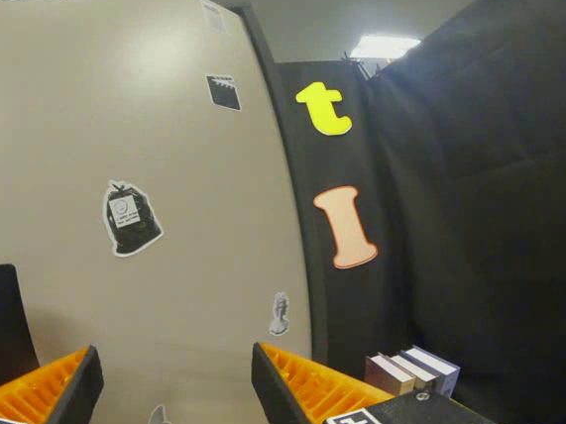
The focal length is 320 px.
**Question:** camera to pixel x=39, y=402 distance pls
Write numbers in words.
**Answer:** seventy-one millimetres

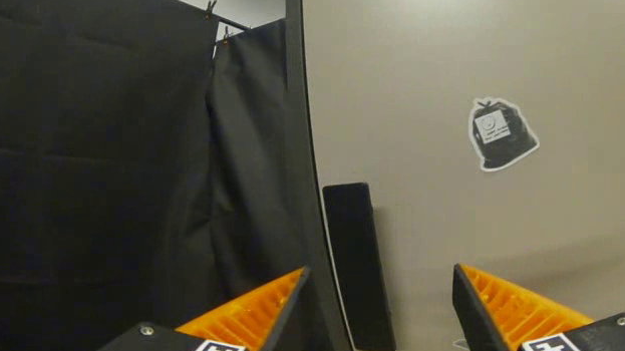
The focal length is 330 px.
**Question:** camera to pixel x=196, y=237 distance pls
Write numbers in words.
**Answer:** one thousand eighty-one millimetres

